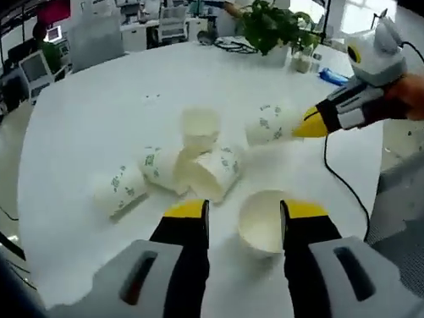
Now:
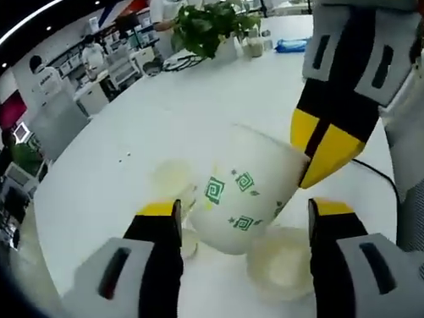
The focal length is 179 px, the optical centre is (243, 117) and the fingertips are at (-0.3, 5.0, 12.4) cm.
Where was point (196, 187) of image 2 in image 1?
[216, 140]
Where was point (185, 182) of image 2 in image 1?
[210, 129]
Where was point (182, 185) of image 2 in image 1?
[206, 131]
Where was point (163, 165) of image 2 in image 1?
[190, 111]
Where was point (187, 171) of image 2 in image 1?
[214, 122]
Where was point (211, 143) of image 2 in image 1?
[235, 118]
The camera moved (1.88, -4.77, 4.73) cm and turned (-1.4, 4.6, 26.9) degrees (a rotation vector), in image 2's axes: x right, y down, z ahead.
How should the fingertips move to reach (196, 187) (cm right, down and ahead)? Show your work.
Same point in image 1: (216, 140)
Lens distortion: too large to triangulate
Depth ≈ 23.7 cm
Right of the camera ≈ -6.7 cm
Down from the camera ≈ 10.0 cm
Offset = (right, down, depth) - fingertips = (-6.7, 10.0, 23.7) - (-0.3, 5.0, 12.4) = (-6.4, 5.0, 11.3) cm
Between the fingers? no
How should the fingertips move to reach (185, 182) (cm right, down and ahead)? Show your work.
Same point in image 1: (210, 129)
Lens distortion: too large to triangulate
Depth ≈ 21.5 cm
Right of the camera ≈ -7.6 cm
Down from the camera ≈ 8.4 cm
Offset = (right, down, depth) - fingertips = (-7.6, 8.4, 21.5) - (-0.3, 5.0, 12.4) = (-7.3, 3.4, 9.1) cm
Between the fingers? no
